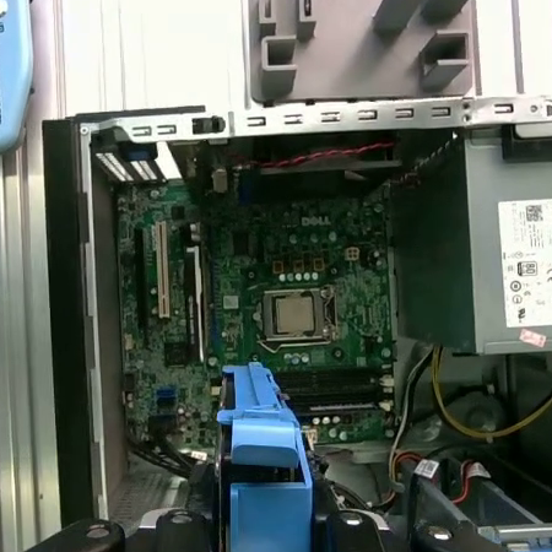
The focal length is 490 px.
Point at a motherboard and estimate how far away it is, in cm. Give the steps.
Location: (236, 279)
Edge pixels: (122, 318), (391, 308)
Apparent span = sqrt((391 - 122)**2 + (318 - 308)**2) = 269 px
Physical span ~ 24.4 cm
Distance from the camera = focal length * physical span / apparent span = 490 * 24.4 / 269 = 44.4 cm
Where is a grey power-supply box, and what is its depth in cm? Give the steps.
Location: (498, 238)
Edge pixels: (492, 130), (504, 353)
Apparent span = sqrt((504 - 492)**2 + (353 - 130)**2) = 223 px
Physical span ~ 13.8 cm
Distance from the camera = focal length * physical span / apparent span = 490 * 13.8 / 223 = 30.3 cm
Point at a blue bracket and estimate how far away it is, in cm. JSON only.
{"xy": [269, 512], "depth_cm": 12.4}
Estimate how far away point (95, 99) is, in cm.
46.4
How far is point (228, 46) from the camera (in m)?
0.460
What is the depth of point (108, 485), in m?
0.299
